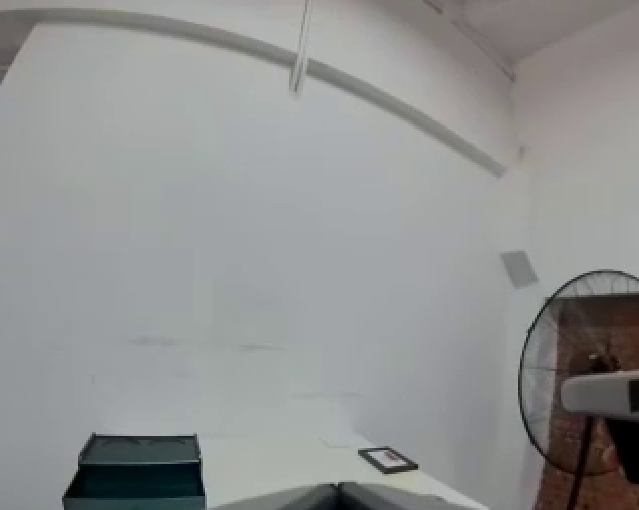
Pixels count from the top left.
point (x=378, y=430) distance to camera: 969 mm.
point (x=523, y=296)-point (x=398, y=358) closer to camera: Point (x=398, y=358).
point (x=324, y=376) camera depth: 929 mm.
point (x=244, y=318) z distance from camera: 863 mm.
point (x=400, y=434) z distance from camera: 1006 mm.
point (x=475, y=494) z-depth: 1130 mm.
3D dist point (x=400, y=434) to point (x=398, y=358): 311 mm.
